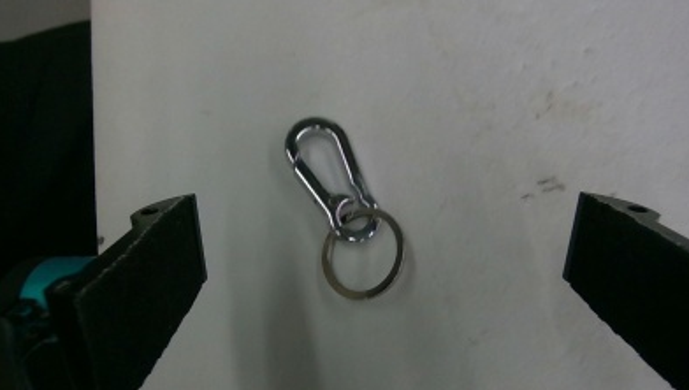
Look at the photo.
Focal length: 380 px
1. Where along the depth axis is the spot at (649, 46), counting from the camera in millimeters? Digits only.
149
2. Tell me the distance between the camera and the spot at (440, 155). In millimeters, please. Digits only.
140
3. How far back from the lens is the spot at (427, 0) in millimeters? Digits only.
158
4. Depth reading at the spot at (134, 306) in millimeters? Digits only.
66
5. Camera distance of the spot at (289, 6) in millimeters? Digits only.
160
6. How far away from the viewer does the spot at (319, 101) sit in millimeters? Digits only.
148
